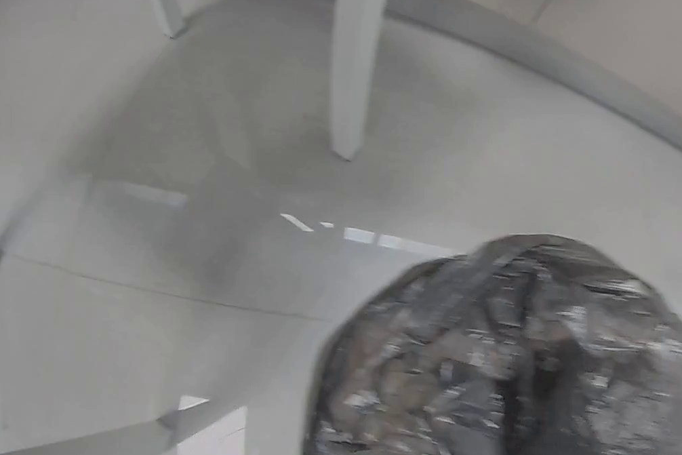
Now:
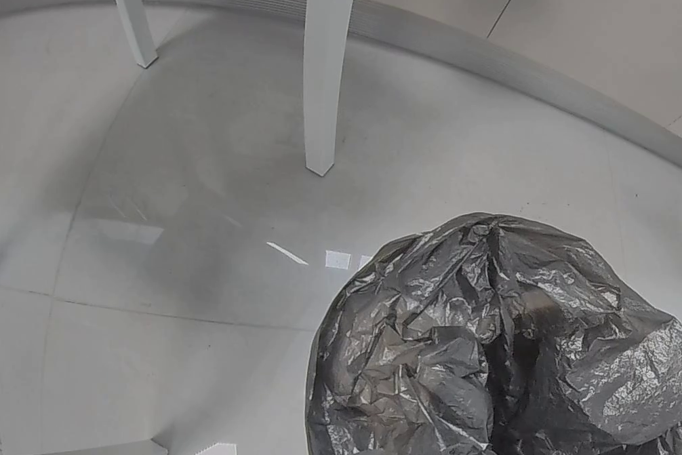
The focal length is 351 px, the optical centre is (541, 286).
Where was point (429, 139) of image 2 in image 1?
[461, 127]
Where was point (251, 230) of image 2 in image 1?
[272, 211]
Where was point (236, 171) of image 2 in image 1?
[260, 148]
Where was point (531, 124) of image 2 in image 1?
[568, 118]
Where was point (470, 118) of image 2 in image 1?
[505, 107]
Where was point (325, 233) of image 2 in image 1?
[348, 216]
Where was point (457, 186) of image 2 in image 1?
[487, 178]
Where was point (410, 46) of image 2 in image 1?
[448, 28]
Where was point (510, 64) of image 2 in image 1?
[551, 53]
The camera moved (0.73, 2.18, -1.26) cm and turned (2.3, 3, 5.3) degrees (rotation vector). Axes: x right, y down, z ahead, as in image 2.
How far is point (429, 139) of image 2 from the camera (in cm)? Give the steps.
Match in image 1: (461, 127)
Lens distortion: too large to triangulate
Estimated depth ≈ 48.0 cm
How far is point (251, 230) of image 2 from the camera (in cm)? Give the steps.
Match in image 1: (272, 211)
Lens distortion: too large to triangulate
Estimated depth ≈ 32.3 cm
